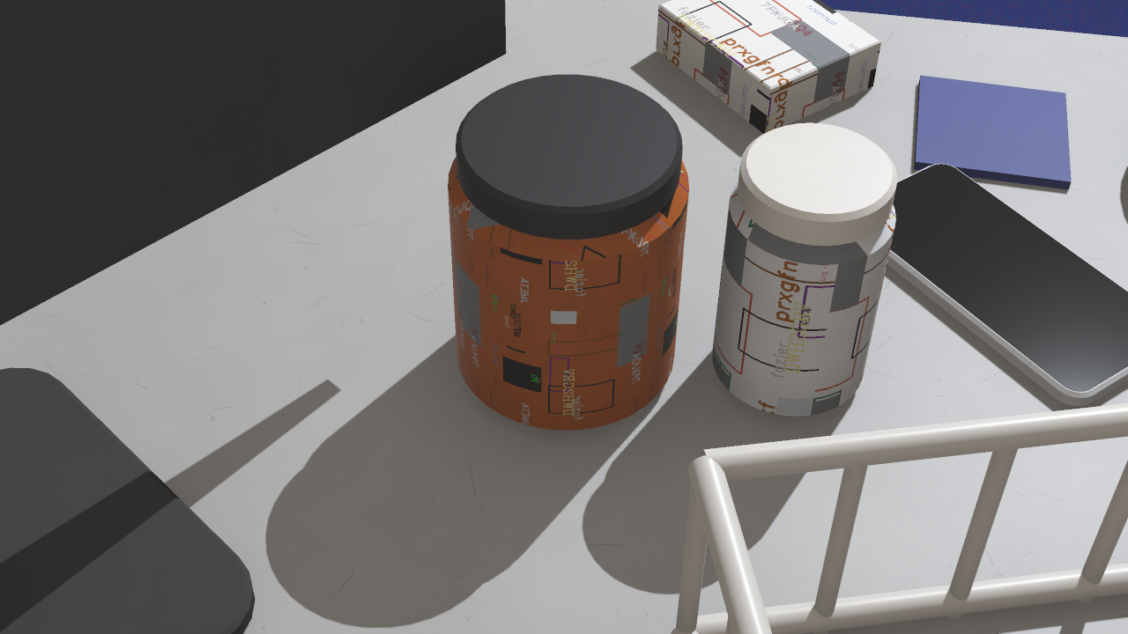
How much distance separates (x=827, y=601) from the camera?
51.8 cm

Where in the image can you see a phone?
[1011, 284]

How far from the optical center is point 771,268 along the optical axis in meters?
0.550

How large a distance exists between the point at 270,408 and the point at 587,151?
169mm

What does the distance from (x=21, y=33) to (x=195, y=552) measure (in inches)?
7.81

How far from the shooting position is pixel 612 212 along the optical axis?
20.57 inches

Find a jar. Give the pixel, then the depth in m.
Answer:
(803, 268), 0.544 m

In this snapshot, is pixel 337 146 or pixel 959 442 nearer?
pixel 959 442

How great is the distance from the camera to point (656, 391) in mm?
603

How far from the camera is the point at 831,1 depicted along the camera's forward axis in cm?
239.1

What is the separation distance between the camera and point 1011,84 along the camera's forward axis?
770 millimetres

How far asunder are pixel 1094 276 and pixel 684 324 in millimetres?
179

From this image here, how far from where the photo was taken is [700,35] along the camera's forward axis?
2.457 ft

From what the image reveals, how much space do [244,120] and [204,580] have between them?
161 mm

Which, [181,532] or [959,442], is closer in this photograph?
[959,442]

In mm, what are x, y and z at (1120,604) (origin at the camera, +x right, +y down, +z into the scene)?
(198, 102, 543)

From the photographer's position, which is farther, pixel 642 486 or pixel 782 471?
pixel 642 486

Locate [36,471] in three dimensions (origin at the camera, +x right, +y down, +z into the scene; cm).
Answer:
(-19.6, 5.8, 56.8)

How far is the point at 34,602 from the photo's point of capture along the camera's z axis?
526 mm
